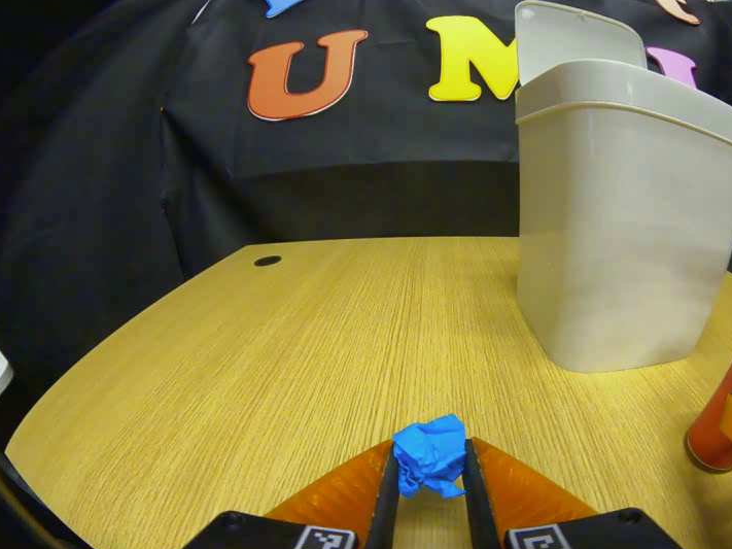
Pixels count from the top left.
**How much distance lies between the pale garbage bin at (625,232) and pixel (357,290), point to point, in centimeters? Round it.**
32 cm

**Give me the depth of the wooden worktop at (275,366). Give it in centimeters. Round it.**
28 cm

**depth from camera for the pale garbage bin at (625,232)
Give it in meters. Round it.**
0.17 m

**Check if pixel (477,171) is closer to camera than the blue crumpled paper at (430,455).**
Nope

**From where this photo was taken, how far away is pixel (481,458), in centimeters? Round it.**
11 cm

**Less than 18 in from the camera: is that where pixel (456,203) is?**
Nope

